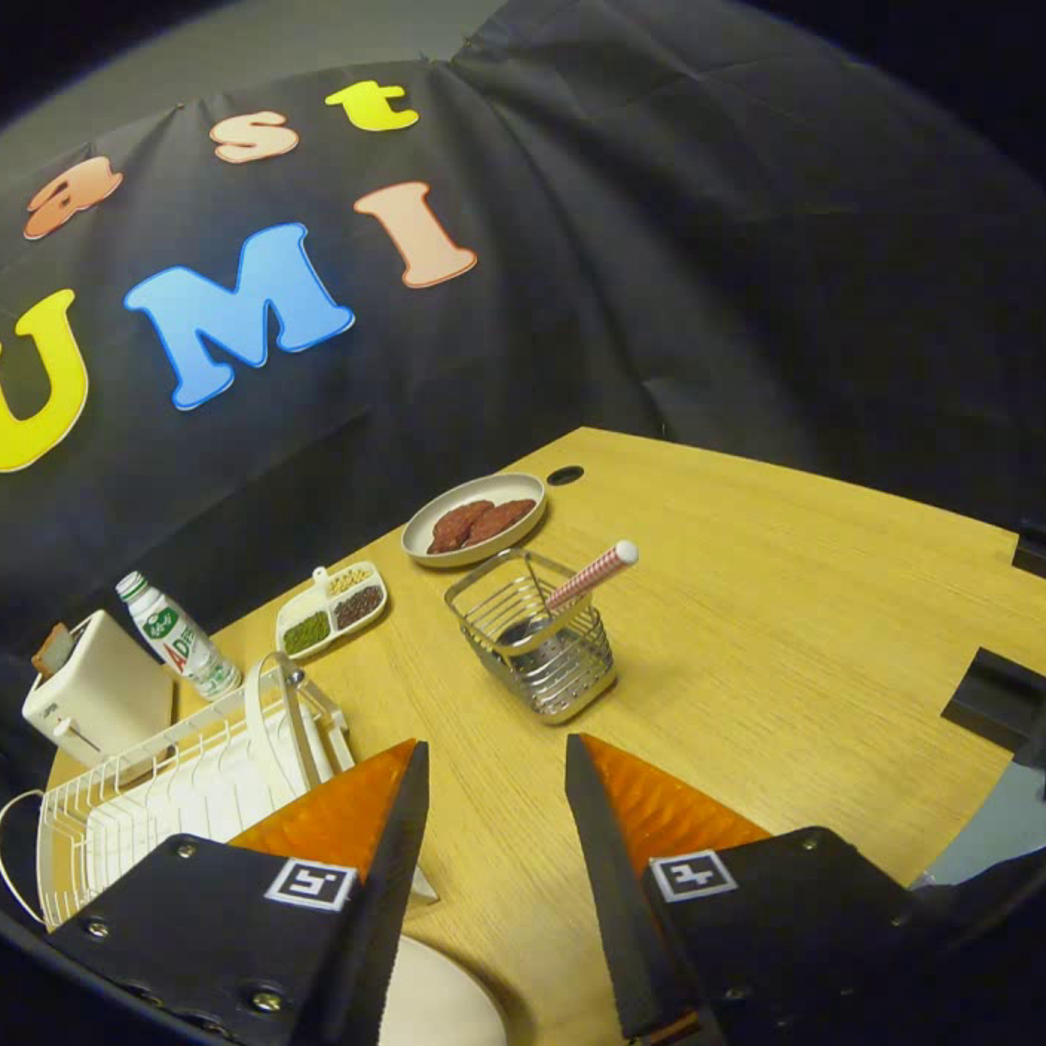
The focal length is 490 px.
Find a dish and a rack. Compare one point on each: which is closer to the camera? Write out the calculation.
Dish: at (476, 519), depth ≈ 61.5 cm
Rack: at (187, 788), depth ≈ 34.8 cm
Compare the depths: 34.8 < 61.5
Closer to the camera: rack
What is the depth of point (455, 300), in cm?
81.9
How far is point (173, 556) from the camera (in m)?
0.702
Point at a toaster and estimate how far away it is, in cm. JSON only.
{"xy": [95, 691], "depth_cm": 35.1}
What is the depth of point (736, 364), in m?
0.818
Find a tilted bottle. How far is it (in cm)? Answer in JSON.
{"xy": [177, 635], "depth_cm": 43.7}
